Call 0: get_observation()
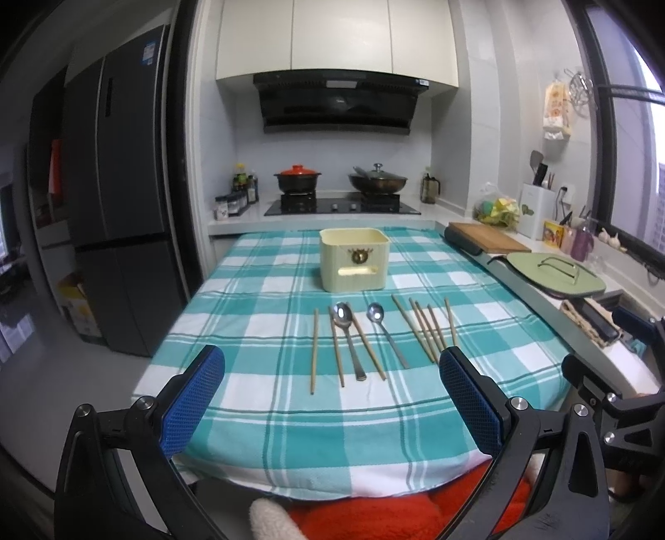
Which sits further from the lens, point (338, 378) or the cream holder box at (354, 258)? the cream holder box at (354, 258)
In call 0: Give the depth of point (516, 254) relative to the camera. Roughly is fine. 651 millimeters
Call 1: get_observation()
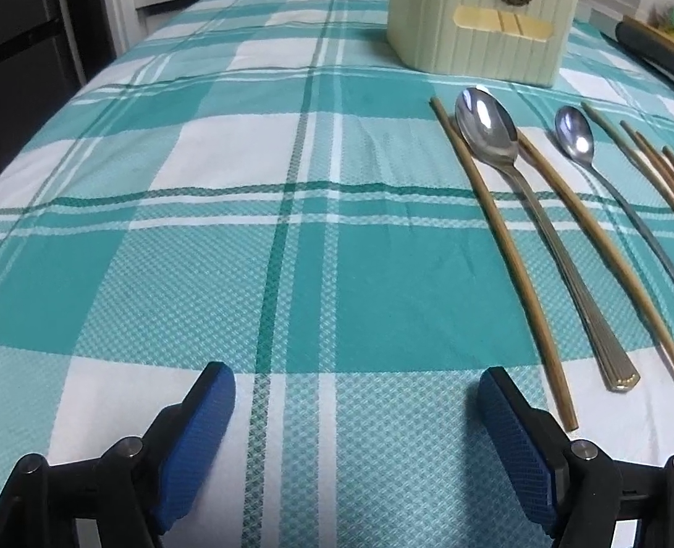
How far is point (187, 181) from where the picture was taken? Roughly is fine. 187 millimeters
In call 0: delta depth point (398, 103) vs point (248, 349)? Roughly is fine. 736 millimeters
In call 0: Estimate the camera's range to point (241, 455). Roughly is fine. 244 millimeters
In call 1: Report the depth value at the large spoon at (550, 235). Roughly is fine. 160 millimeters
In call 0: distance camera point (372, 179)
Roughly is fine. 1164 millimeters
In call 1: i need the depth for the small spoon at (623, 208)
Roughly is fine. 178 millimeters
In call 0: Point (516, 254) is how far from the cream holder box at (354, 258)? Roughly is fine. 532 millimeters
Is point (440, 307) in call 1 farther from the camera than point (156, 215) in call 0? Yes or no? no
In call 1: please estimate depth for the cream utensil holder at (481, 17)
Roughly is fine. 242 millimeters
